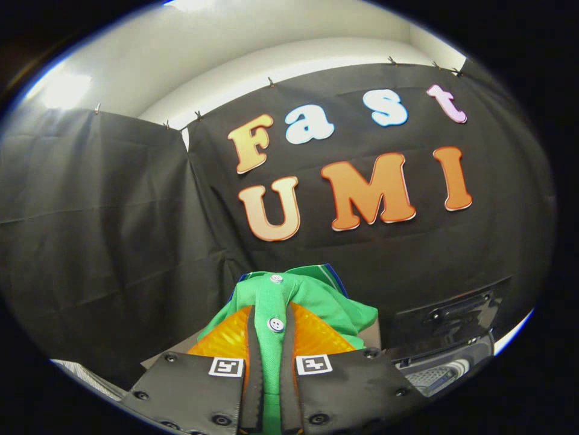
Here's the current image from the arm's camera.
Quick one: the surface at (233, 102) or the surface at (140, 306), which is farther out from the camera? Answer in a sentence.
Checking the surface at (140, 306) against the surface at (233, 102), the farther from the camera turns out to be the surface at (233, 102).

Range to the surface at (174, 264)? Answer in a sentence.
The surface at (174, 264) sits 0.901 m from the camera.

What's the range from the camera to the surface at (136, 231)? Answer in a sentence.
The distance between the lens and the surface at (136, 231) is 0.774 m.

